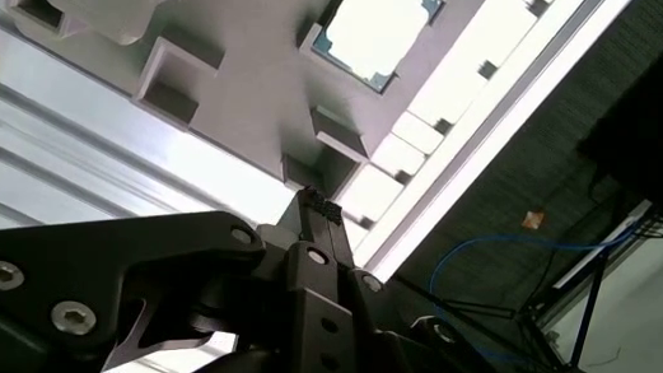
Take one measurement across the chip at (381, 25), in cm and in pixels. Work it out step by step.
Physical span ≈ 4.4 cm
Edges: (341, 0), (411, 45)
Span in pixels = √((411 − 341)² + (45 − 0)²) = 83 px
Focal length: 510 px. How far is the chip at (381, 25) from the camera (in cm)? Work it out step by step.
Depth = focal length × physical span / span in pixels = 510 × 4.4 / 83 = 27.0 cm
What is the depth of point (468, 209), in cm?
124.7
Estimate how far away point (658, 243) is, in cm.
113.6
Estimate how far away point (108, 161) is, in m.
0.32
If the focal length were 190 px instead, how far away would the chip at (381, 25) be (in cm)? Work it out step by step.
Depth = focal length × physical span / span in pixels = 190 × 4.4 / 83 = 10.1 cm
